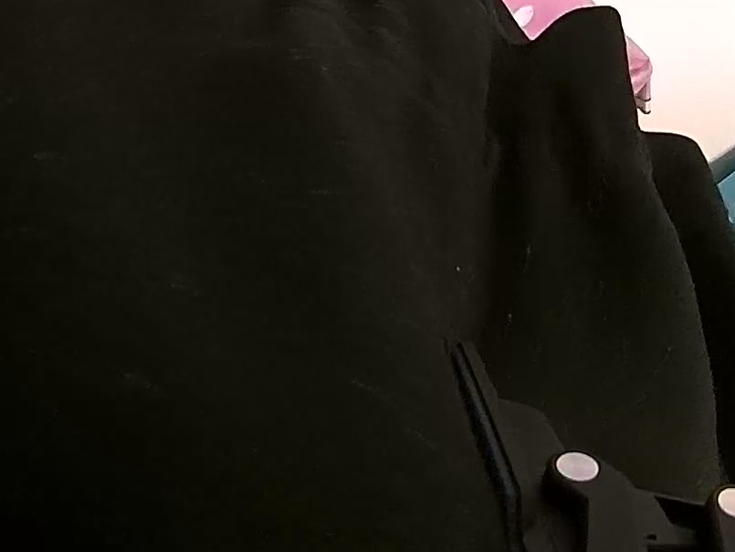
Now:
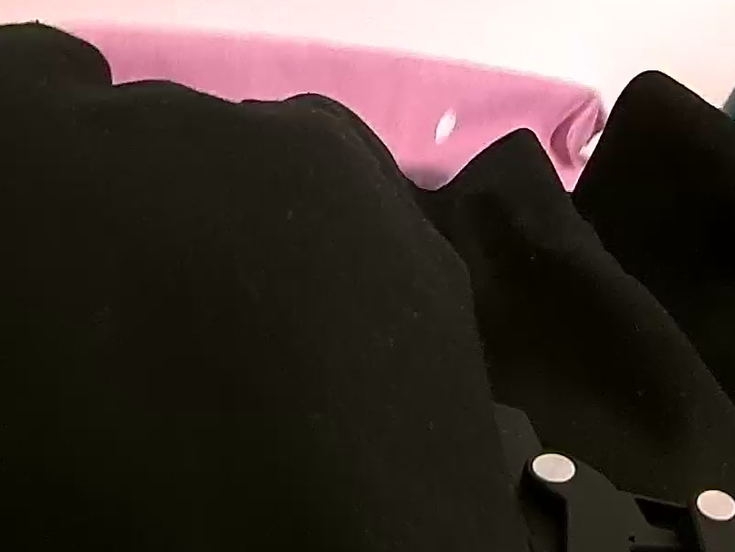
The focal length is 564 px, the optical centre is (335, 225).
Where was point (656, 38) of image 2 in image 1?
[722, 43]
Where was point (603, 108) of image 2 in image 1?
[649, 83]
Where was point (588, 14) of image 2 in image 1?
out of view
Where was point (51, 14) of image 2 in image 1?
out of view
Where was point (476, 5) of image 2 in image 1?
out of view
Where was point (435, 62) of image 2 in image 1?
out of view
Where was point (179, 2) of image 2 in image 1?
out of view
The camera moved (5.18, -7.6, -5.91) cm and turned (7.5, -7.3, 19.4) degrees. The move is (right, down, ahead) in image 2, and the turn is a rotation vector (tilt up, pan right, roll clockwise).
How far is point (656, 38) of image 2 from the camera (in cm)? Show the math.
Match in image 1: (722, 43)
Lens distortion: too large to triangulate
Depth: about 54.4 cm
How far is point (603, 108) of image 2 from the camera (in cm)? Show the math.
Match in image 1: (649, 83)
Lens distortion: too large to triangulate
Depth: about 58.5 cm
